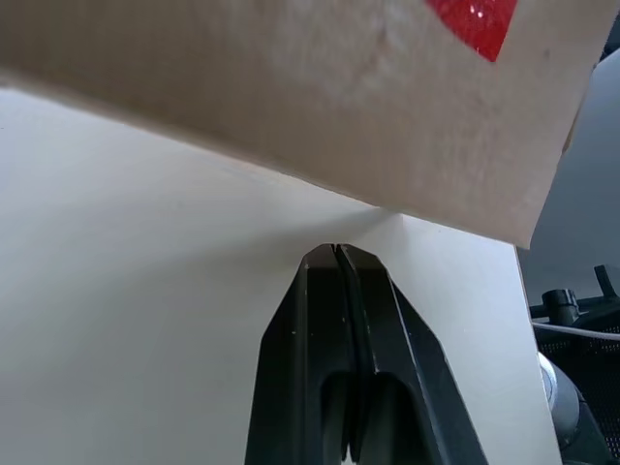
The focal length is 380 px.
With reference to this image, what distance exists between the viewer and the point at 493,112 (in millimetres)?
100

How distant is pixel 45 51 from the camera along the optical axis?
6.4cm

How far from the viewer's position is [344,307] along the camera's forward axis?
0.222ft

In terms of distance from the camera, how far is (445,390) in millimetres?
59

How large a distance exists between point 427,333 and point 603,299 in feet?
1.622

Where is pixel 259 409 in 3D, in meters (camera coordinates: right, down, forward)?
(-0.008, 0.027, 0.059)

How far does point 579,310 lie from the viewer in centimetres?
43.5

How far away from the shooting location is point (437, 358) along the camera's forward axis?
6.3cm

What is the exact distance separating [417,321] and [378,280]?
0.010 m

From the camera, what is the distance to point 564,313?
1.387 feet

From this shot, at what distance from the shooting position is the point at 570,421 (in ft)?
0.941

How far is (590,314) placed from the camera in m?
0.412

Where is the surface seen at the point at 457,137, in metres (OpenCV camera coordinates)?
(0.036, -0.023, 0.093)

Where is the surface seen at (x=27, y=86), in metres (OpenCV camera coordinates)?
(-0.049, -0.026, 0.066)
